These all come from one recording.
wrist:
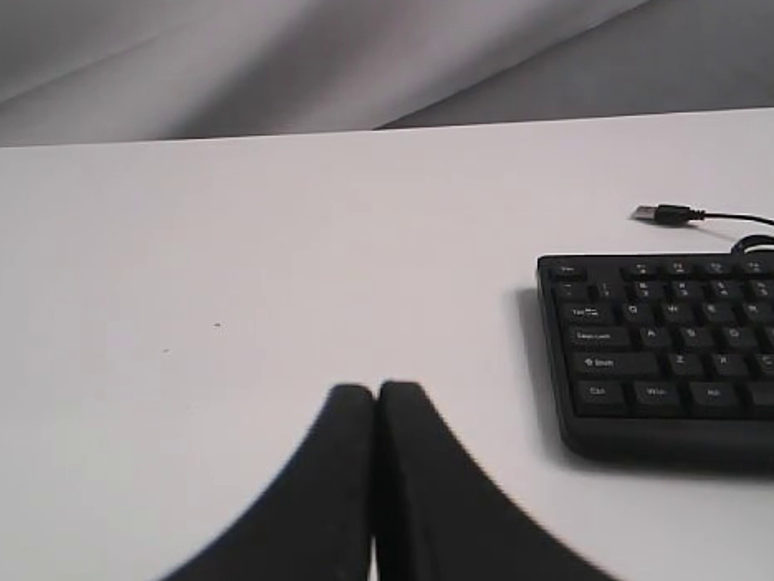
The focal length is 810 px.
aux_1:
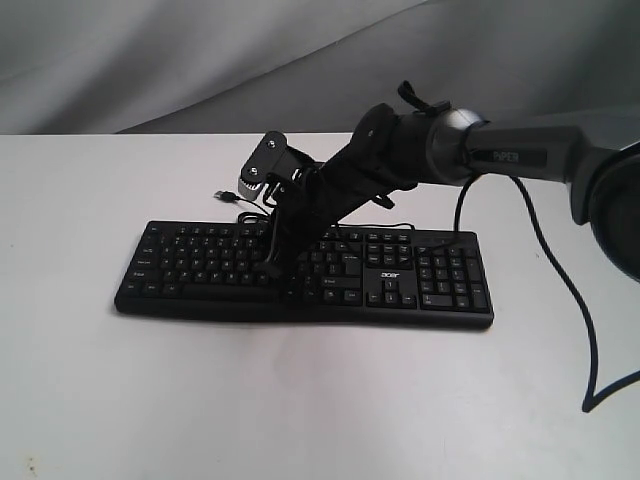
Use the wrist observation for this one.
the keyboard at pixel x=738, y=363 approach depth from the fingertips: 224 mm.
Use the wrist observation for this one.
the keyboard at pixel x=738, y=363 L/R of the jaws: Right.
